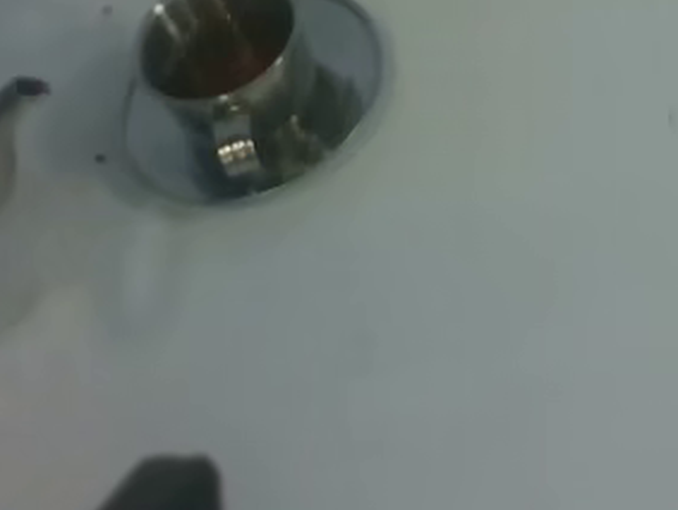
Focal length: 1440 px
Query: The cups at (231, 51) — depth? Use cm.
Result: 47.4
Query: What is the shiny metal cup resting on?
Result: The metal cup is resting on a round saucer.
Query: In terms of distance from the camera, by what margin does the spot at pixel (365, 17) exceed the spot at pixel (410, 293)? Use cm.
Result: 6.8
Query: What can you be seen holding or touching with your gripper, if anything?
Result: I can't be seen holding or touching anything in this view.
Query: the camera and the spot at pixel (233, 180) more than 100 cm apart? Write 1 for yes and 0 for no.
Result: 0
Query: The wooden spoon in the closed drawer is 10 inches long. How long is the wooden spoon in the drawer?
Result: 10 inches
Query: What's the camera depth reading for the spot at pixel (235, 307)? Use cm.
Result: 46.0
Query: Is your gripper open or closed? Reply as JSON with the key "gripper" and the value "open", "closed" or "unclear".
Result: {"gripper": "unclear"}
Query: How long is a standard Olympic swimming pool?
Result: A standard Olympic swimming pool is 50 metres long.
